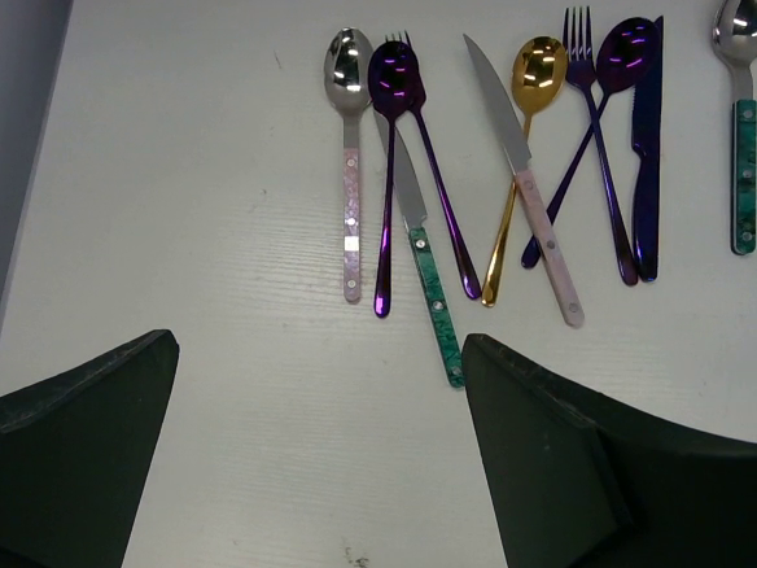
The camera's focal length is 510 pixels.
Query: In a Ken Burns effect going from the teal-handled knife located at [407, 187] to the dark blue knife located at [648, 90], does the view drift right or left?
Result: Right.
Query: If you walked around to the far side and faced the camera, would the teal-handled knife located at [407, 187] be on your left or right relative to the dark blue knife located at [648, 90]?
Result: Right.
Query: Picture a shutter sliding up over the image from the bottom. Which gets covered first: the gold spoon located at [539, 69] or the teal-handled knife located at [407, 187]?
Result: The teal-handled knife.
